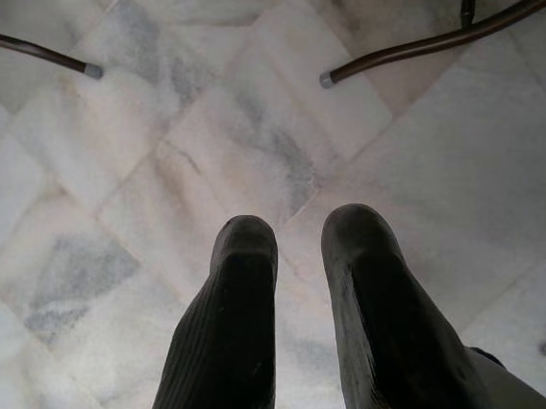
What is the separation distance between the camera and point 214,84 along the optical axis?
2.435 feet

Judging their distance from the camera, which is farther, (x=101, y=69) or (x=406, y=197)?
(x=101, y=69)

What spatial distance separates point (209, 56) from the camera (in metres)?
0.750

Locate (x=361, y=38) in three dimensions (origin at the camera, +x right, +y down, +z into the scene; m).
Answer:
(0.159, -0.296, 0.704)

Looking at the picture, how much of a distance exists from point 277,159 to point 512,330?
483mm

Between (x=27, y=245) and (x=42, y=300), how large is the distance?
0.117 m

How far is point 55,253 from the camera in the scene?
77.1 centimetres

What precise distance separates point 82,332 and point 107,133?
39.0 cm

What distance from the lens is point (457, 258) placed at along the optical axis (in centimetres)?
64.8

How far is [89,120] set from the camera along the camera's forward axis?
784mm

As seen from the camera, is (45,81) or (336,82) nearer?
(336,82)

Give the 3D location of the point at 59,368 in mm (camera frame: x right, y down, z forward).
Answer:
(-416, 319, 751)

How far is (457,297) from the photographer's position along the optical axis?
0.643m

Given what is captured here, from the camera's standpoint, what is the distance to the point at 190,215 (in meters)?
0.728

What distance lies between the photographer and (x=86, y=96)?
2.597 ft

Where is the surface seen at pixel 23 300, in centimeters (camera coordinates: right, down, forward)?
(-49.9, 19.3, 77.6)

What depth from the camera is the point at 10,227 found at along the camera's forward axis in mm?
797

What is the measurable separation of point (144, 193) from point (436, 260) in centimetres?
53.9

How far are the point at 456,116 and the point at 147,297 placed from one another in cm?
63.6

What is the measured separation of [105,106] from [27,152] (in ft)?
0.646

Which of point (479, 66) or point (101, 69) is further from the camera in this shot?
point (101, 69)
